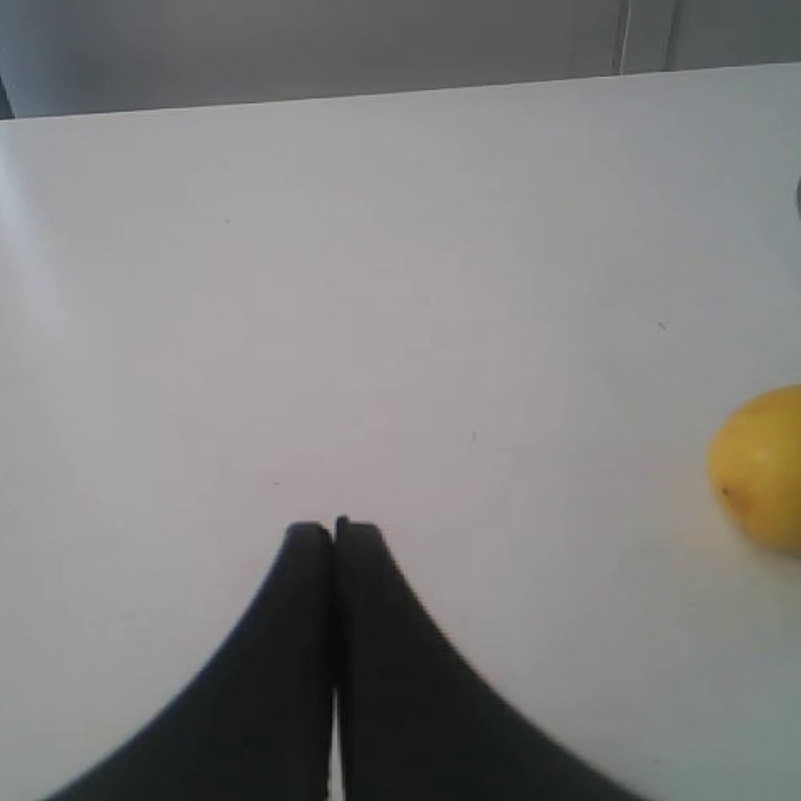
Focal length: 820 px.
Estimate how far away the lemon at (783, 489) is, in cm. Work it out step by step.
Real size ≈ 5.5 cm
Endpoints: (783, 387), (783, 551)
Size in pixels = 551 − 387 = 164 px
Depth = focal length × real size / size in pixels = 820 × 5.5 / 164 = 27.5 cm
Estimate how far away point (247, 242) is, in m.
0.511
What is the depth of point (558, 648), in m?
0.265
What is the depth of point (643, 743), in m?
0.239
